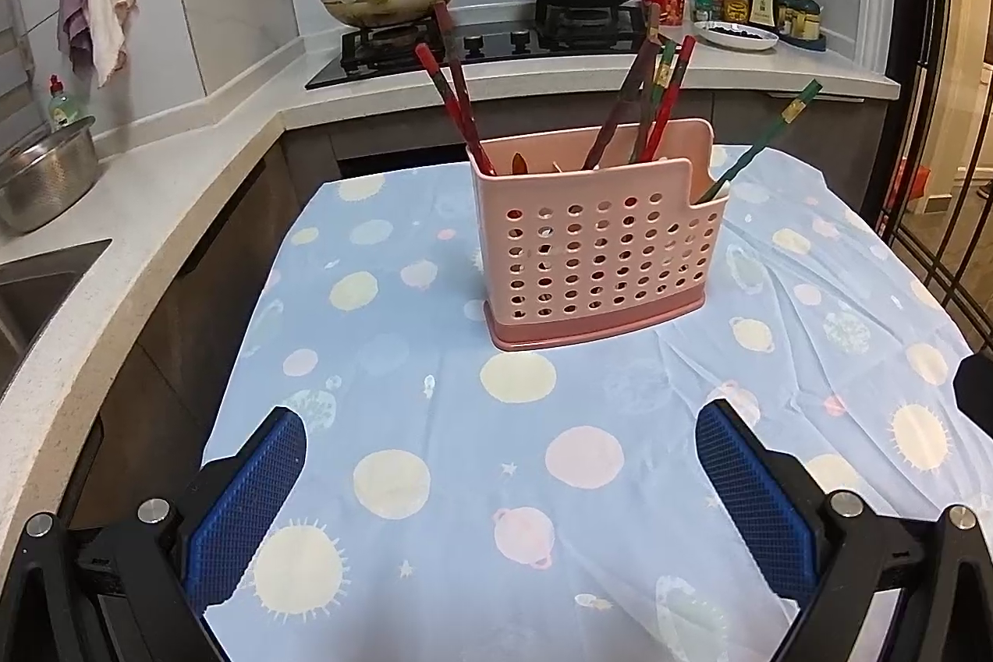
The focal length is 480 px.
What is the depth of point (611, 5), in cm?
93.7
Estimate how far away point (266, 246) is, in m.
0.72
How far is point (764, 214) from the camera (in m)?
0.49
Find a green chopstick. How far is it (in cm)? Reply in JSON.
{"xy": [813, 88], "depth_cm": 26.3}
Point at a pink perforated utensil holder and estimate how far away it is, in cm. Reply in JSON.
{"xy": [610, 249], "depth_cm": 32.1}
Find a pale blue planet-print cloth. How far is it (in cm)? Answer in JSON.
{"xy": [505, 552], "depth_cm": 24.0}
